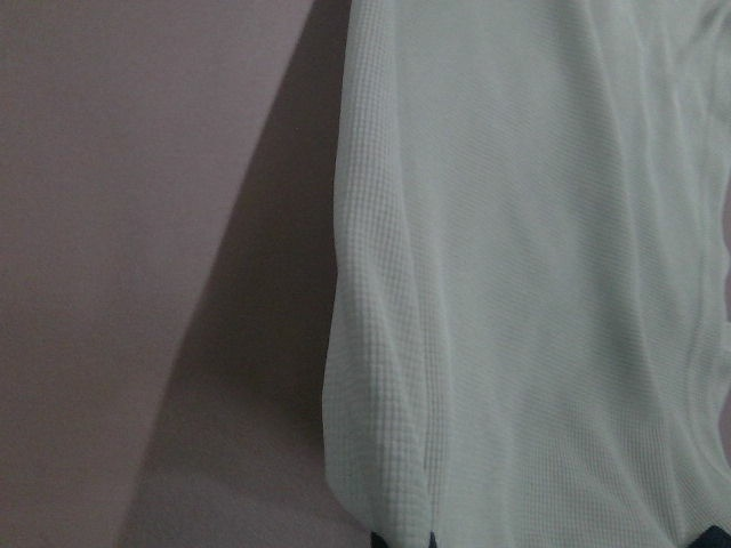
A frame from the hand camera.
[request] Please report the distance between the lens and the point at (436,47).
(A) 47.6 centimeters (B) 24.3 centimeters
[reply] (B)
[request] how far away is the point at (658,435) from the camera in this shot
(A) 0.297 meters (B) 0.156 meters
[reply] (A)
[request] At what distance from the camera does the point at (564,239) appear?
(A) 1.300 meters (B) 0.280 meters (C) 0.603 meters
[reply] (B)
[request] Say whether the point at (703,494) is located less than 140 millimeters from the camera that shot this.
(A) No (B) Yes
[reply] (A)
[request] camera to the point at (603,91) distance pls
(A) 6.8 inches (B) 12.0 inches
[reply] (B)
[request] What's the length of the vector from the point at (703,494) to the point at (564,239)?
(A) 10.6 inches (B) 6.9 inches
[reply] (B)
